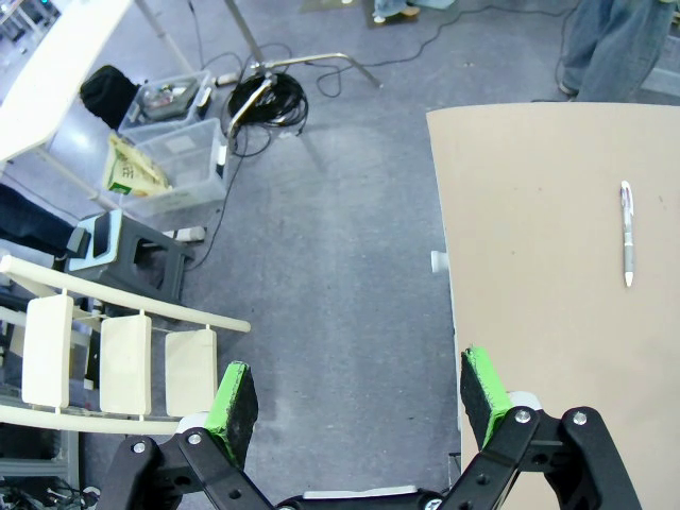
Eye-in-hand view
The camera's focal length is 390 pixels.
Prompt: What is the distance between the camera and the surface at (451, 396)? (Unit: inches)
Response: 46.3 inches

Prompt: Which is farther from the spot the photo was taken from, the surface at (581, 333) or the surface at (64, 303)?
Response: The surface at (64, 303)

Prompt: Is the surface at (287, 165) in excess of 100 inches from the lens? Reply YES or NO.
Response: NO

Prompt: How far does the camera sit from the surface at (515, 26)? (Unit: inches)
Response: 65.3 inches

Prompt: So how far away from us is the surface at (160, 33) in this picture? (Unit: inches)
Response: 62.2 inches

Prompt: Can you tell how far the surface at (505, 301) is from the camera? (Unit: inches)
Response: 15.7 inches

